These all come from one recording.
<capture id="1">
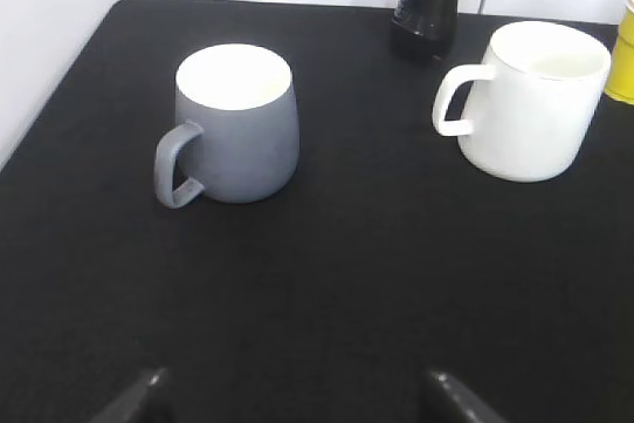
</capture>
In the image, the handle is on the left.
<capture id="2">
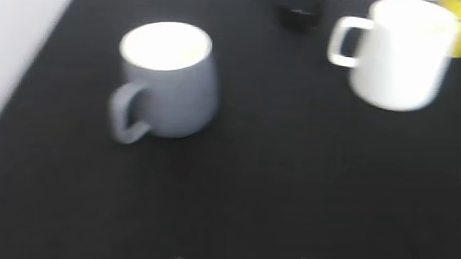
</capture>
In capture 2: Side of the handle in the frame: right.
